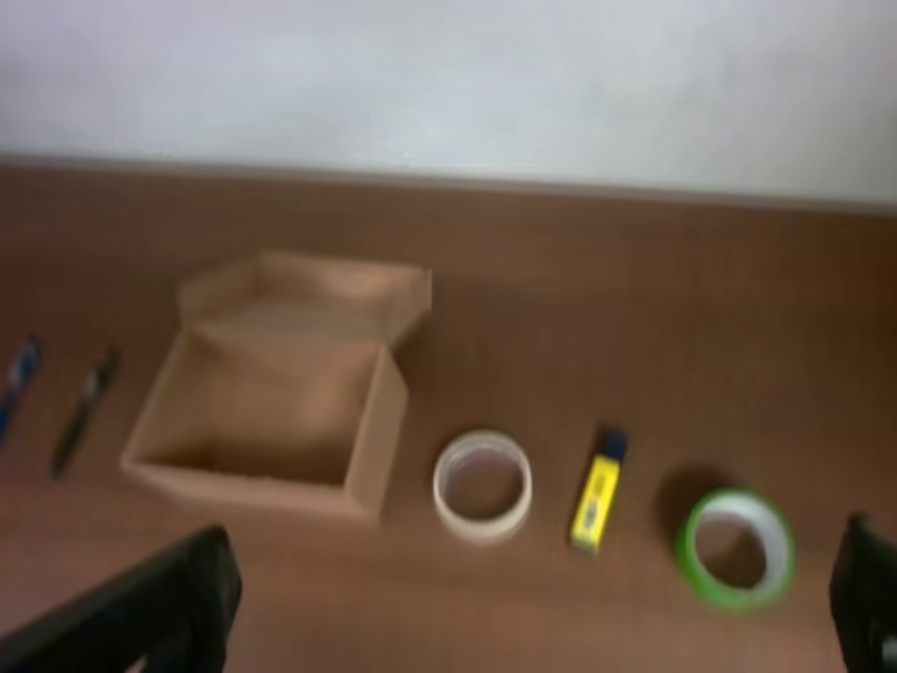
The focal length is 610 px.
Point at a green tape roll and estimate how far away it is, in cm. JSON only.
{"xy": [731, 503], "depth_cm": 53.0}
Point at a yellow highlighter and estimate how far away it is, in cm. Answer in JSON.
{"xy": [593, 507], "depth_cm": 55.1}
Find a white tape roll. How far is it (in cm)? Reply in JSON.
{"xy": [486, 531], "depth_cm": 53.9}
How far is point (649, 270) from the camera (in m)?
0.700
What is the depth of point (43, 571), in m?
0.546
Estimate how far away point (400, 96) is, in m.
0.669
